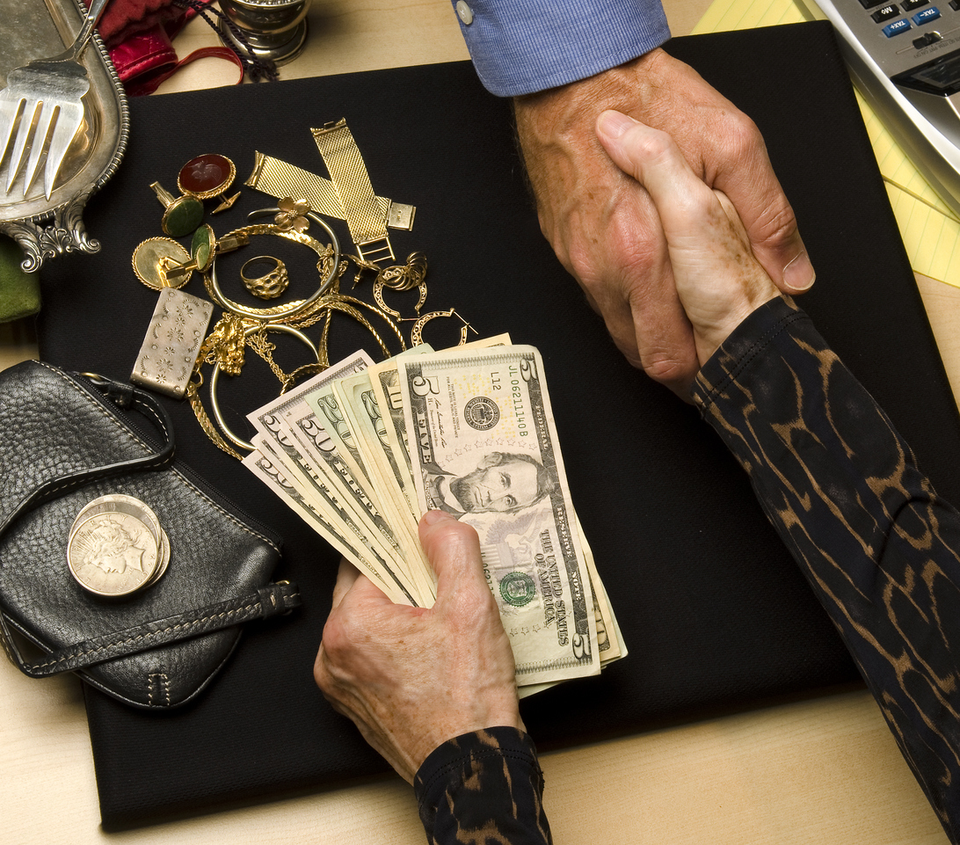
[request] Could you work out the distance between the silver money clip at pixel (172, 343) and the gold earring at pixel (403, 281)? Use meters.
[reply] 0.113 m
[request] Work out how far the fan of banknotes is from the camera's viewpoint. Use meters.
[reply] 0.554 m
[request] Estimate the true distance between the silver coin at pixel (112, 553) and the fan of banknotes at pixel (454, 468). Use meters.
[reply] 0.156 m
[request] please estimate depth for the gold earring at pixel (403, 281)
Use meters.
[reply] 0.583 m
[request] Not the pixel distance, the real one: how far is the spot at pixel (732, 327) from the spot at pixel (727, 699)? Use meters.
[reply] 0.174 m
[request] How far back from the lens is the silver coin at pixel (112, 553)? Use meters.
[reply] 0.525 m
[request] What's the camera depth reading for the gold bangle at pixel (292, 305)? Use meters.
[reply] 0.578 m
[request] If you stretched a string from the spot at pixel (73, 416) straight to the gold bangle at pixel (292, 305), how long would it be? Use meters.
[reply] 0.114 m
